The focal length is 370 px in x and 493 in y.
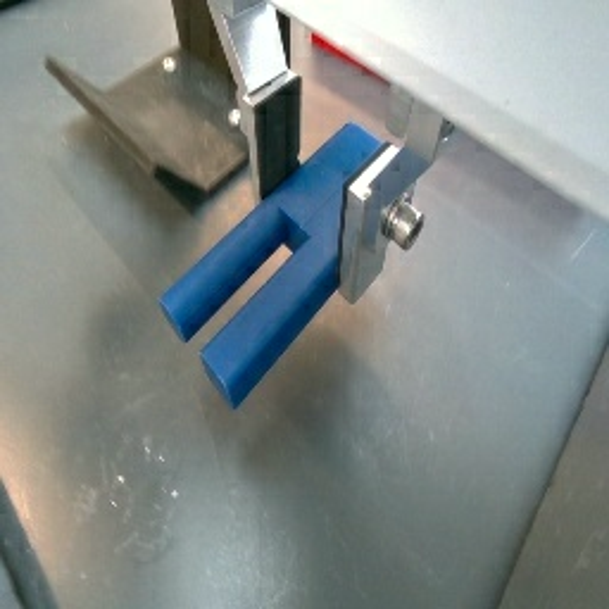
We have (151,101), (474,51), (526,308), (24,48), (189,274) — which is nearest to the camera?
(474,51)

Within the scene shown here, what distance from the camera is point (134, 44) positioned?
31.6cm

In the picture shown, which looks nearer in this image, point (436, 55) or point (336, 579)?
point (436, 55)

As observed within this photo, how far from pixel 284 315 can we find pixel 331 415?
0.062 meters

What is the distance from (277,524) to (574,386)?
147 mm

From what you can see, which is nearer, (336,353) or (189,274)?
(189,274)

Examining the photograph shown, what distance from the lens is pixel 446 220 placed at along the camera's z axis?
222 mm

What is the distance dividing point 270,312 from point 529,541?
116 mm

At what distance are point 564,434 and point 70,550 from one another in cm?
21.1

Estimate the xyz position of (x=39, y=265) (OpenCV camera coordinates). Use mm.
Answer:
(-146, -17, 208)

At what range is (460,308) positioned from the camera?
0.637 ft

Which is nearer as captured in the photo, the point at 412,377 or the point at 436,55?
the point at 436,55

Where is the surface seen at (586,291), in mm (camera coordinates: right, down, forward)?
(156, -5, 199)

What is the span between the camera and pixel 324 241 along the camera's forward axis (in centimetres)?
13.4

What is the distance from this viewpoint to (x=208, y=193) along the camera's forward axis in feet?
0.763

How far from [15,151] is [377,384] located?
0.878ft

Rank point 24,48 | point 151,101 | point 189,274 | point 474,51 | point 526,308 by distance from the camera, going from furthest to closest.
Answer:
point 24,48 > point 151,101 > point 526,308 > point 189,274 > point 474,51

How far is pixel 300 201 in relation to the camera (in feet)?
0.468

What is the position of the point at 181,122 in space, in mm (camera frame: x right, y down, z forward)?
(-79, -94, 254)

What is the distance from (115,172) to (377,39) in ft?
0.720

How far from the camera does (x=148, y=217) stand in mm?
224

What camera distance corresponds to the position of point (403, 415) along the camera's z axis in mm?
168

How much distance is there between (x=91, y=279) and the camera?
203 millimetres
